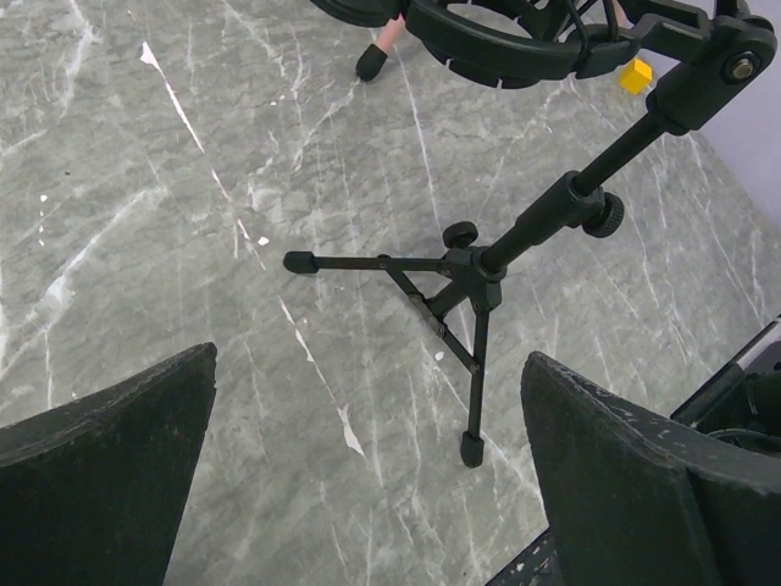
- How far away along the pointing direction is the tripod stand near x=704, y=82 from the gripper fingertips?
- 8.8 cm.
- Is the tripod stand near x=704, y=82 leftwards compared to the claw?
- No.
